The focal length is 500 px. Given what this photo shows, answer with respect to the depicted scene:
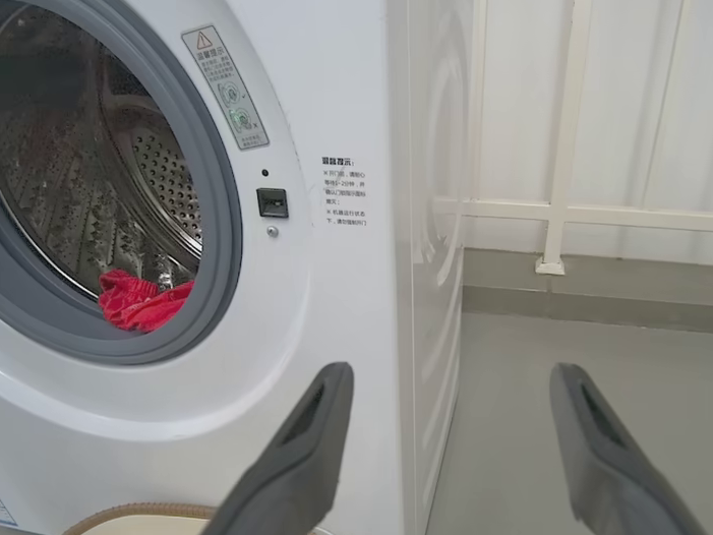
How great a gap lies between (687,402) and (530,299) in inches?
16.86

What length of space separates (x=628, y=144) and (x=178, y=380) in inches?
46.50

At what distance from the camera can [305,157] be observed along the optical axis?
1.177 ft

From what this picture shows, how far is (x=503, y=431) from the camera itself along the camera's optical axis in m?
0.802

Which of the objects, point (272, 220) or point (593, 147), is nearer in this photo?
point (272, 220)

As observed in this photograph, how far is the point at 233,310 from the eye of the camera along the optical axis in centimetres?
45.3

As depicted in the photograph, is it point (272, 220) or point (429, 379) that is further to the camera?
point (429, 379)

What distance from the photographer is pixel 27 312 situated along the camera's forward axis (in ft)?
1.750

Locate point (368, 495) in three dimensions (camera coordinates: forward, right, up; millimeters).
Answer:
(468, 9, -222)

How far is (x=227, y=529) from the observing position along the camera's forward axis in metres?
0.067

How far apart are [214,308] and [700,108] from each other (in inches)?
48.02

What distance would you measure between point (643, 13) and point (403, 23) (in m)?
1.092

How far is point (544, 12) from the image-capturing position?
3.856 feet

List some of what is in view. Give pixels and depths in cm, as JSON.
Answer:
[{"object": "washing machine", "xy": [355, 52], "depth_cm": 32.7}]

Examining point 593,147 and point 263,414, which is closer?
point 263,414

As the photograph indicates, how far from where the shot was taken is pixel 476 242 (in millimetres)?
1375

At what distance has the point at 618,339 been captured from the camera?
1059mm

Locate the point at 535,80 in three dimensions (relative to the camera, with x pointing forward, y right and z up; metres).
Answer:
(1.223, 0.430, 0.451)
